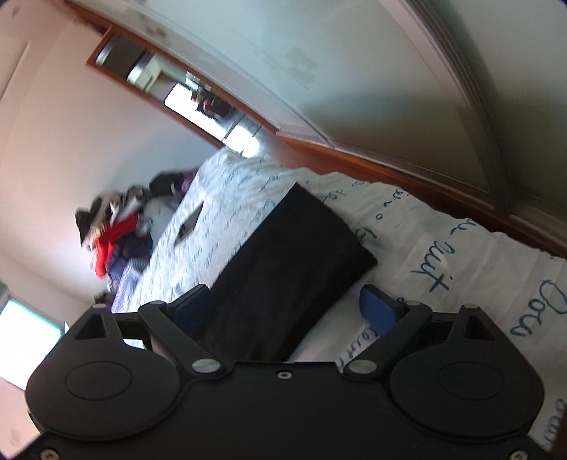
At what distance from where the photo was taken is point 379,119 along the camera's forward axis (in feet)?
1.73

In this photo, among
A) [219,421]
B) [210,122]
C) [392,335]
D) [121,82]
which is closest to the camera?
[219,421]

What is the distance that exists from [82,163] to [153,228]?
1.18 meters

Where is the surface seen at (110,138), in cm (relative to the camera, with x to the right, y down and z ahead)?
(-180.3, -94.8, 213.9)

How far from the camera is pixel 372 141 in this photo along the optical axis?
693 millimetres

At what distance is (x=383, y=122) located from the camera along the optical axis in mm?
528

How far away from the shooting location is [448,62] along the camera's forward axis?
22.8 cm

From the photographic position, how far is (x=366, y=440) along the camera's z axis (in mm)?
35

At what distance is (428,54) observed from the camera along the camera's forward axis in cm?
23.7

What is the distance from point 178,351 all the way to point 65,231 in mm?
3345

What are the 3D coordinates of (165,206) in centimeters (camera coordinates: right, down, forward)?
(-110.0, -22.2, 220.6)

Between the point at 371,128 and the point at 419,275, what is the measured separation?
576 mm

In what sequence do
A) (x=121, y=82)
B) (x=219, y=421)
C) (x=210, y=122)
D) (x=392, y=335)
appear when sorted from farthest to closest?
(x=210, y=122)
(x=121, y=82)
(x=392, y=335)
(x=219, y=421)

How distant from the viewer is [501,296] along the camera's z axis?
0.291 ft

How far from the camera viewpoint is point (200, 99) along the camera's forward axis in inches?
146.75

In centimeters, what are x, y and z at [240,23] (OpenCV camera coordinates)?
(-10.3, -46.7, 45.0)

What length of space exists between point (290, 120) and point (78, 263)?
3.01 m

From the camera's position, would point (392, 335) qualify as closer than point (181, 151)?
Yes

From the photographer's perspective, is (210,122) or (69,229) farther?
(210,122)

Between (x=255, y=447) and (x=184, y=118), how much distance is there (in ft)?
9.32

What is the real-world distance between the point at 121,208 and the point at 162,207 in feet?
1.39

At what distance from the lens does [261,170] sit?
0.37 metres
